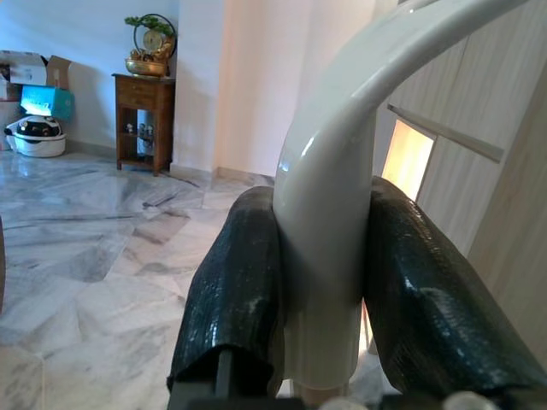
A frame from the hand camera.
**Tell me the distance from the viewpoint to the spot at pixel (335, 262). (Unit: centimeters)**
Looks like 7.2 cm.

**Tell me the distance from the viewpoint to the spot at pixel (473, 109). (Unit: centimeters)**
Looks like 85.8 cm.

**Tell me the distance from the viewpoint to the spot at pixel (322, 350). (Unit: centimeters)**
Looks like 8.6 cm.

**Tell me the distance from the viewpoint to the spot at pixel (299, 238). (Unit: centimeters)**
Looks like 7.0 cm.

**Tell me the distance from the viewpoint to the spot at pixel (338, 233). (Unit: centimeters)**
Looks like 6.9 cm.

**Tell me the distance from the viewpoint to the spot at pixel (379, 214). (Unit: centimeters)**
Looks like 7.2 cm.

